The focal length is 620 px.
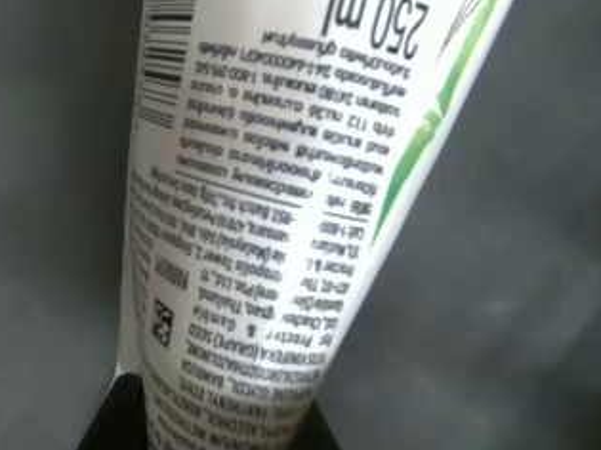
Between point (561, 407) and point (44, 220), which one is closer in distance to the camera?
point (44, 220)

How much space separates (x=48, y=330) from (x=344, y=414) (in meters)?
0.060

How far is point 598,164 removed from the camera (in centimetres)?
13.0

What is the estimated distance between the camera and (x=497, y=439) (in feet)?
0.436

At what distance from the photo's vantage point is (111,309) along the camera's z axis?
117 millimetres

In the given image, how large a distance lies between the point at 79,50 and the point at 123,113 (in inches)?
0.56

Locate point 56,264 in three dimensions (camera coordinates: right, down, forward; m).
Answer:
(-0.047, 0.008, 0.114)

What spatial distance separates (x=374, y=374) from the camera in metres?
0.128

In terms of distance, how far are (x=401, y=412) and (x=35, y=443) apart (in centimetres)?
7.3

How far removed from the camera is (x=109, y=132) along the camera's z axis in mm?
111

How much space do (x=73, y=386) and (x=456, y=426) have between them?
0.250 feet

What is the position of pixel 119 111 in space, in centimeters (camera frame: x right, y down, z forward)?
(-3.4, -2.1, 11.1)

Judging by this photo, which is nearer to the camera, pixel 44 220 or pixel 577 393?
pixel 44 220

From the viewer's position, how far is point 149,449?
77 mm

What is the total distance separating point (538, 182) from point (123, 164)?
80 mm

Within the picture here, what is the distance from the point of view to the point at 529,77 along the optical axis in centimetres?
12.4

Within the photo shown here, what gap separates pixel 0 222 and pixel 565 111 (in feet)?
0.360

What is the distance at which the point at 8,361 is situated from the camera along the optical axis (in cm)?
11.5

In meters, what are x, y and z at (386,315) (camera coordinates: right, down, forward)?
(0.016, 0.017, 0.126)

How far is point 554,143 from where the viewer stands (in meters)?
0.127
